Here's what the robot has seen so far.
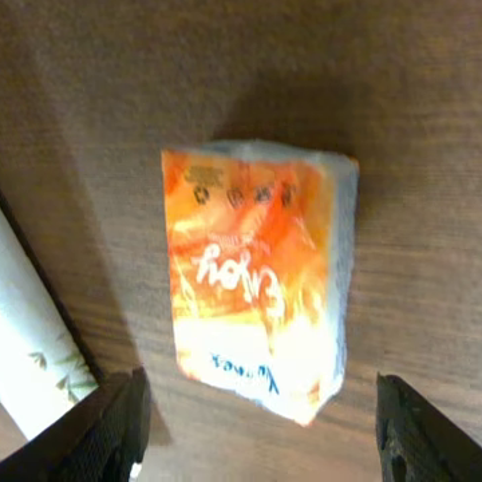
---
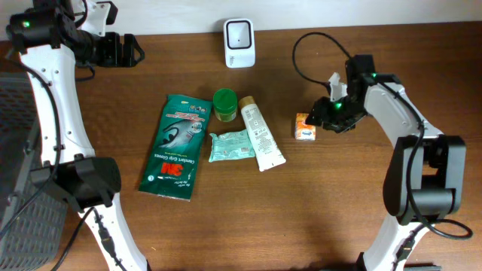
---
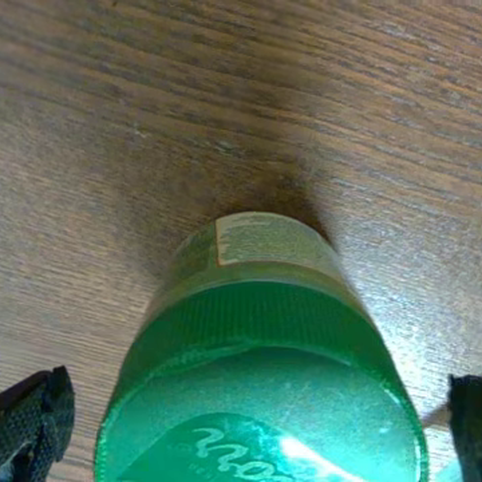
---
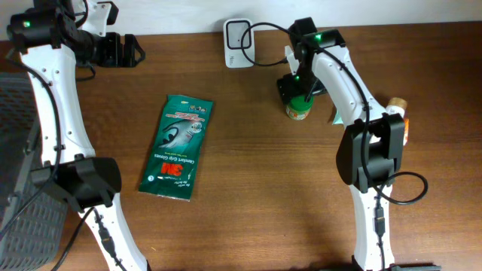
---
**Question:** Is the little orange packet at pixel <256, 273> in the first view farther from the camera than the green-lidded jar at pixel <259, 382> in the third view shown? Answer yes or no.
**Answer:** Yes

